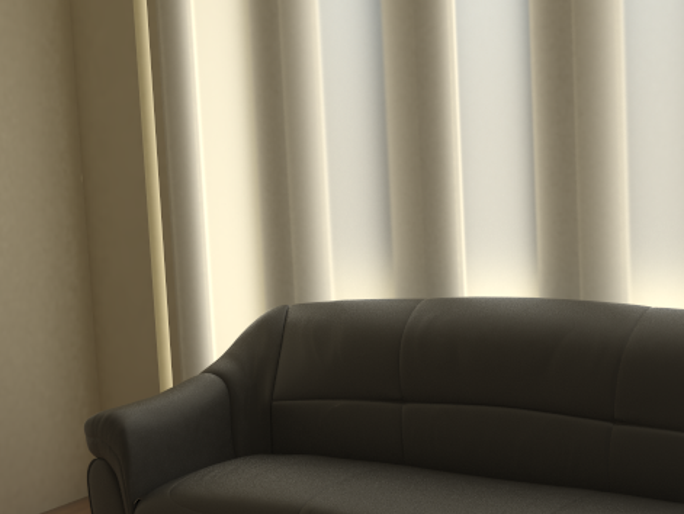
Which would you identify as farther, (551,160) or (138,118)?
(138,118)

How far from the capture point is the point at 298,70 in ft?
15.1

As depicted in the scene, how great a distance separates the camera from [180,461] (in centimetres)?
406

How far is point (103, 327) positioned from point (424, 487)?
2117 millimetres

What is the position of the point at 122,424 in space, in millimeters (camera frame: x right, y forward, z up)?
(-671, 3895, -514)

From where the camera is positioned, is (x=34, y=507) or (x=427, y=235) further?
(x=34, y=507)

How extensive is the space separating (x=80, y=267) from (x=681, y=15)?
8.58 feet

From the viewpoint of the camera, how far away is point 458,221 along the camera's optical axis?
14.2ft

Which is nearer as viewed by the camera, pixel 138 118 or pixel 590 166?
pixel 590 166

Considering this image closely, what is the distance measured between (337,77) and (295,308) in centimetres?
82

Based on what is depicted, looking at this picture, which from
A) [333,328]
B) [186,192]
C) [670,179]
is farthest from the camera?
[186,192]

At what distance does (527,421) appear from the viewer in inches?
149

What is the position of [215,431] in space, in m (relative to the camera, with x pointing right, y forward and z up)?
(-0.42, 4.21, -0.58)

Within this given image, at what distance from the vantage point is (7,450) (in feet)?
16.2

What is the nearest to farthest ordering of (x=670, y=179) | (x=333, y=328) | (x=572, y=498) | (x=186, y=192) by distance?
(x=572, y=498) → (x=670, y=179) → (x=333, y=328) → (x=186, y=192)

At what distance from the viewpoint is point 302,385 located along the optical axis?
422cm

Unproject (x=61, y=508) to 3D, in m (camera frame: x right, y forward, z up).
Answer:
(-1.14, 5.15, -1.03)

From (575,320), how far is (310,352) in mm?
902

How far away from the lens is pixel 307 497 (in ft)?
11.8

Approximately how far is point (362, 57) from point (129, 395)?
5.82 ft

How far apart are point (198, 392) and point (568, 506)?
4.43 feet

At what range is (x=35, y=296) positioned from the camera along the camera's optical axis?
5067 mm

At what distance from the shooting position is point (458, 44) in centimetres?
425
